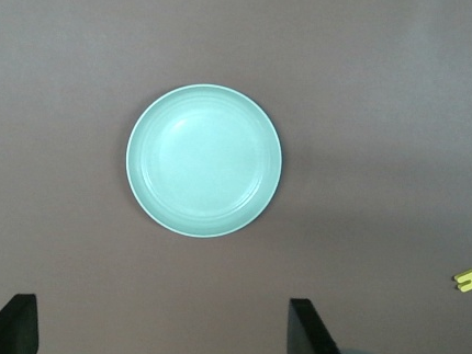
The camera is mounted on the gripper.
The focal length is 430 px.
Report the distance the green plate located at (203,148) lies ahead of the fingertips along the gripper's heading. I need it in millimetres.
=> 407 millimetres.
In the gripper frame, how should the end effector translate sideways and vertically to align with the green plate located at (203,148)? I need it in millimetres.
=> Right by 26 millimetres / up by 39 millimetres.
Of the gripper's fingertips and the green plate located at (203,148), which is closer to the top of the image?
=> The green plate located at (203,148).
